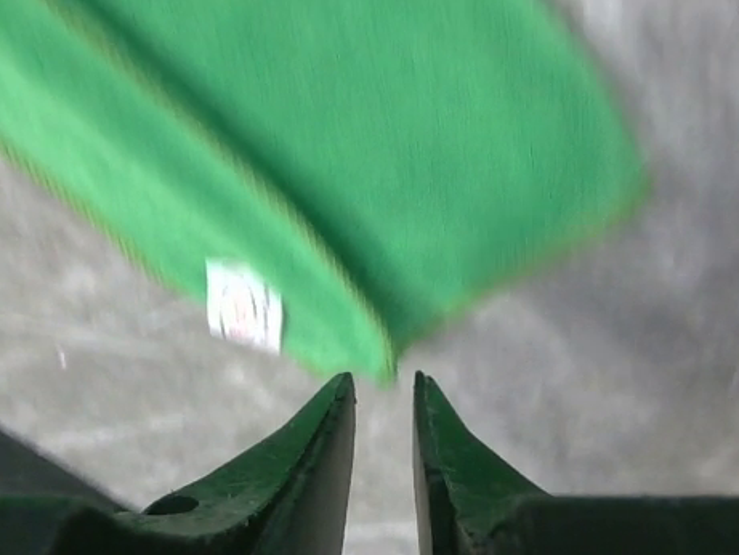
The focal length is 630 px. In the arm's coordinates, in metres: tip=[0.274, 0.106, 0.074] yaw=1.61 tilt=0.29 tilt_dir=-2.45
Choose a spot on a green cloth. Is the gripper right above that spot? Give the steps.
Green cloth: at (347, 113)
Where the gripper would land: (423, 253)
Gap right in the image ≈ -0.021 m
Gap up in the image ≈ 0.043 m
Image right, in the arm's axes = (cos(yaw), sin(yaw)) = (cos(1.61), sin(1.61)) = (-0.039, 0.999)
Image up, in the arm's axes = (-sin(yaw), cos(yaw)) = (-0.999, -0.039)
Move = gap right × image right + gap up × image up = -0.021 × (-0.039, 0.999) + 0.043 × (-0.999, -0.039) = (-0.042, -0.023) m
Goal = tip + move = (0.274, 0.106) + (-0.042, -0.023) = (0.232, 0.083) m
Distance to move = √((-0.042)² + (-0.023)²) = 0.048 m
Lined up (within 0.02 m)? 0.048 ≥ 0.02, so no
